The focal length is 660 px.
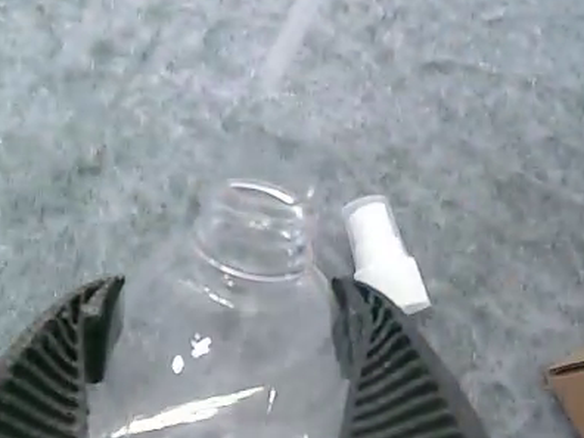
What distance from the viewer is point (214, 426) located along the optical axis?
7.71 inches

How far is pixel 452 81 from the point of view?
27.6 centimetres

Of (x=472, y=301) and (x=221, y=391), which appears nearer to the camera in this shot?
(x=221, y=391)

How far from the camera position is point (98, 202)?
22.4 cm

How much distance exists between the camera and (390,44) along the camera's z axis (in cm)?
27.5

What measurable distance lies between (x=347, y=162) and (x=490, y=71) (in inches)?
3.17

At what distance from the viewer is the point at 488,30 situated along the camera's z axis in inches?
11.41

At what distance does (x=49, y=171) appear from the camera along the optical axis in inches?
8.79

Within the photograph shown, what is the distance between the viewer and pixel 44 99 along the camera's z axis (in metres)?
0.231

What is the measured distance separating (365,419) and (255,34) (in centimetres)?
19.1

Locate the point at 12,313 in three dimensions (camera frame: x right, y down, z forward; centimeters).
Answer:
(-8.8, 3.0, 20.7)

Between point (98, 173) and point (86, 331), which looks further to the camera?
point (98, 173)

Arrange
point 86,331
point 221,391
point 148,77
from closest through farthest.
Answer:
1. point 86,331
2. point 221,391
3. point 148,77

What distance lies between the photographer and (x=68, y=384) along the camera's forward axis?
10.1cm

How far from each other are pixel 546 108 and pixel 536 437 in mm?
131

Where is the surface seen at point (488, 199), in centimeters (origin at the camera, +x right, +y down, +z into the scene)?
(7.6, -0.8, 26.1)

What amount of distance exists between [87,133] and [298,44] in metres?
0.091

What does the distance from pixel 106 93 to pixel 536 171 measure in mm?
170

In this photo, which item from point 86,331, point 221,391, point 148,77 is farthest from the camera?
point 148,77

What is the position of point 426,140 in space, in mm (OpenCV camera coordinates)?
(53, -31, 264)

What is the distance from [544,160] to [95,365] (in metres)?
0.215

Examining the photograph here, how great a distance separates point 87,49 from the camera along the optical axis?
0.793 ft

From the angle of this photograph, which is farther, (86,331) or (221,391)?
(221,391)
